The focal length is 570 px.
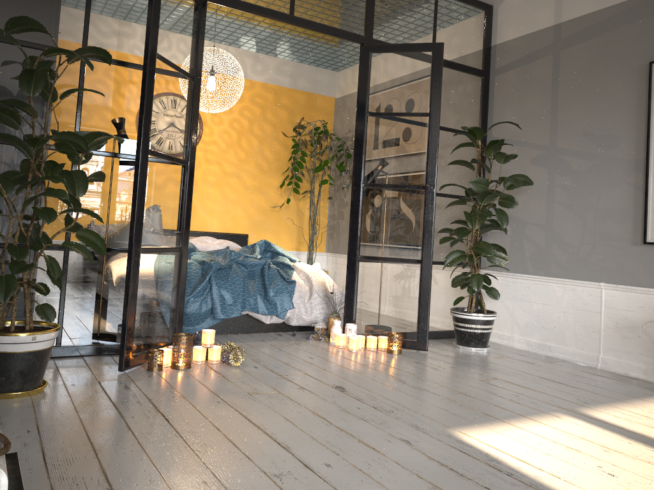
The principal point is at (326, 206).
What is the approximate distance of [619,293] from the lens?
3910 millimetres

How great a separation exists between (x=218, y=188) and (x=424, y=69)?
315 cm

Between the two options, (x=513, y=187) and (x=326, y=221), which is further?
(x=326, y=221)

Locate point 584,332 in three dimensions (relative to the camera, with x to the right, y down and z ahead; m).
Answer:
(1.87, 0.91, 4.11)

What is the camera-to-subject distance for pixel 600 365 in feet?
13.0

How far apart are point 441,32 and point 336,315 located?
100 inches

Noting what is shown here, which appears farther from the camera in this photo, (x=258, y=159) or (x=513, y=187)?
(x=258, y=159)

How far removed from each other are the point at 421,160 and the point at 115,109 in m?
2.16

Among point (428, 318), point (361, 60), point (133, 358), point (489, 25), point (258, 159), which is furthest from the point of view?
point (258, 159)

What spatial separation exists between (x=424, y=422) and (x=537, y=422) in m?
0.56

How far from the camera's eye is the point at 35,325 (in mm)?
2798

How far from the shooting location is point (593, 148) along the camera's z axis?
4172mm

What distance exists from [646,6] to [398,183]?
6.88 feet

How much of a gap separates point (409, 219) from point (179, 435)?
2498 millimetres

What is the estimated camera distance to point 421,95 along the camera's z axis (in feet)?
14.0

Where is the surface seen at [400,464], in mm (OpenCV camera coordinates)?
(262, 926, 2027)

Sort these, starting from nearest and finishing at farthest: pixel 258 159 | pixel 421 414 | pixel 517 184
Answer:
pixel 421 414
pixel 517 184
pixel 258 159

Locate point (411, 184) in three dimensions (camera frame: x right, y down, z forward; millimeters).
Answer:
(637, -164, 4254)

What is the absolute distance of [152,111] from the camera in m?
3.19

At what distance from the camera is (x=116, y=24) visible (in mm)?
3473

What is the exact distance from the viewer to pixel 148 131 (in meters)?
3.14

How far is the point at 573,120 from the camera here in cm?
434

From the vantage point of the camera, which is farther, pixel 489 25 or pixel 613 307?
pixel 489 25
